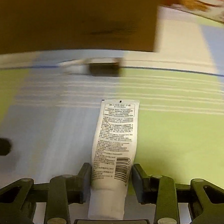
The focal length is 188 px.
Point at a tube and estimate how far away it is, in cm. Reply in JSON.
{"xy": [114, 140], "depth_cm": 16.0}
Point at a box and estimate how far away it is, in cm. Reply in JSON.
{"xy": [67, 17], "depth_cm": 24.0}
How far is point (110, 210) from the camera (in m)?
0.119
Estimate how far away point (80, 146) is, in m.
0.193
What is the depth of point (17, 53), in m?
0.308
